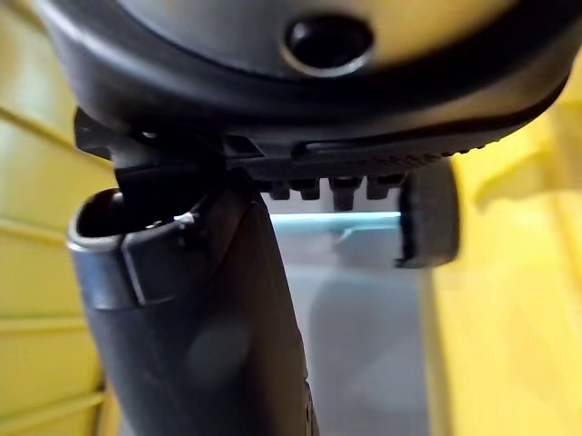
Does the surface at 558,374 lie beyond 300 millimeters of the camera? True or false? False
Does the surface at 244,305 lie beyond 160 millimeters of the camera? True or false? False
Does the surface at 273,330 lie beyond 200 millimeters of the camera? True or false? False
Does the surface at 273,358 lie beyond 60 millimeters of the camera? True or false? True
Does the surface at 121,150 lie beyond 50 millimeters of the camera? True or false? True
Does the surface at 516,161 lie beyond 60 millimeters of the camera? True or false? True
